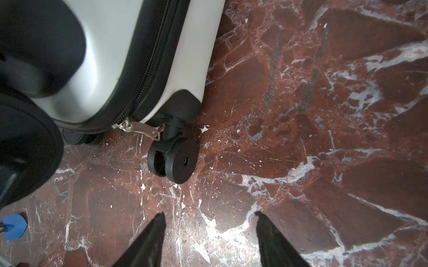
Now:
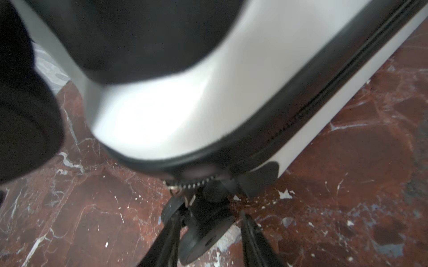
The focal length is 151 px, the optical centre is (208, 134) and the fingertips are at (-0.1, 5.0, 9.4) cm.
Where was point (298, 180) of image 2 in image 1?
[210, 116]
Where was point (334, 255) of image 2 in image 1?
[231, 152]
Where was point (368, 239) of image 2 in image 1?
[246, 135]
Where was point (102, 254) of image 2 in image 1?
[111, 212]
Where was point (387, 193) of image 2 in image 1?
[256, 104]
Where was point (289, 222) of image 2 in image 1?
[208, 145]
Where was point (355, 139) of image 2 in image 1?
[239, 73]
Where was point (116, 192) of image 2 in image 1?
[103, 174]
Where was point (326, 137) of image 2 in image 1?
[223, 78]
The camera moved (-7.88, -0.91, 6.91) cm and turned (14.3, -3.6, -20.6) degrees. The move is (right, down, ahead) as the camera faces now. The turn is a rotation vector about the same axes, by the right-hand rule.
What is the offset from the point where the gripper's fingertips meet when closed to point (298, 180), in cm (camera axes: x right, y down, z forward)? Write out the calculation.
Match in image 1: (210, 116)
Lens distortion: small
Without the rotation = (210, 116) rotated by (-14.3, 3.6, 20.6) degrees = (219, 157)
Parallax in x = 219 - 298 = -79 px
Pixels from centre = 219 - 208 = 11 px
Depth = (focal length * move right - pixels from centre * move ahead) / parallax = (151 * (-7.88) - 11 * 6.91) / (-79) = (-1189.88 - 76.01) / (-79) = -1265.89 / (-79) = 16.0 cm
Right of the camera: about 9.6 cm
Down from the camera: about 4.6 cm
Offset = (right, down, depth) - fingertips = (9.6, 4.6, 16.0) - (-0.1, 5.0, 9.4) = (9.7, -0.4, 6.6) cm
Would the fingertips close on that exact spot? no
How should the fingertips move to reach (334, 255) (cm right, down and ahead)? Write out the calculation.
Match in image 1: (231, 152)
Lens distortion: small
Without the rotation = (231, 152) rotated by (-14.3, 3.6, 20.6) degrees = (227, 201)
Parallax in x = 227 - 334 = -107 px
Pixels from centre = 227 - 208 = 19 px
Depth = (focal length * move right - pixels from centre * move ahead) / parallax = (151 * (-7.88) - 19 * 6.91) / (-107) = (-1189.88 - 131.29) / (-107) = -1321.17 / (-107) = 12.3 cm
Right of the camera: about 10.3 cm
Down from the camera: about 9.2 cm
Offset = (right, down, depth) - fingertips = (10.3, 9.2, 12.3) - (-0.1, 5.0, 9.4) = (10.4, 4.2, 2.9) cm
Would the fingertips close on that exact spot? no
